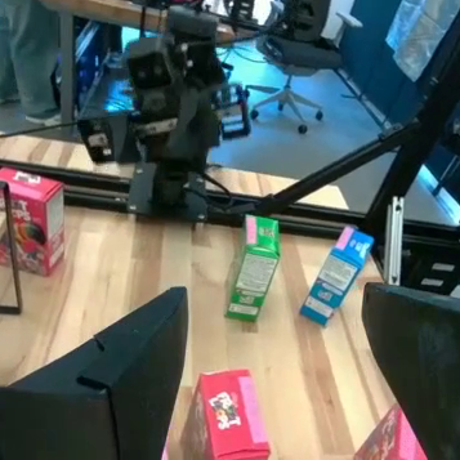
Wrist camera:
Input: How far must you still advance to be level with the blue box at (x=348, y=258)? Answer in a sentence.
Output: The remaining forward travel before the fingers are even with the blue box at (x=348, y=258) is 38.4 cm.
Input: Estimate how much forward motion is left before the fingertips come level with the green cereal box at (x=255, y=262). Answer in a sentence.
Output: Moving straight along its axis, the tool tip reaches the level of the green cereal box at (x=255, y=262) after 35.5 cm.
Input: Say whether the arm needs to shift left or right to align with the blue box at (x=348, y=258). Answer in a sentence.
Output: Compared with the jaws, the blue box at (x=348, y=258) is off to the right.
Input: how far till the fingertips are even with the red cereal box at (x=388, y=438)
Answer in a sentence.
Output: Counting only the direction the gripper points, the red cereal box at (x=388, y=438) is ahead of the jaw tips by 19.0 cm.
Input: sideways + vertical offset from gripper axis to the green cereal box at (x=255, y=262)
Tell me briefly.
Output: Shift 1.2 cm to the right and 14.4 cm down.
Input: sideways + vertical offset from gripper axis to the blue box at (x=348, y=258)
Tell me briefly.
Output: Go 12.9 cm to the right and 15.2 cm down.
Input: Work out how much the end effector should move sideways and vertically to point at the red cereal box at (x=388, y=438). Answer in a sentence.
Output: The alignment correction needed for the red cereal box at (x=388, y=438) in the end effector's frame is 12.6 cm to the right and 24.4 cm down.
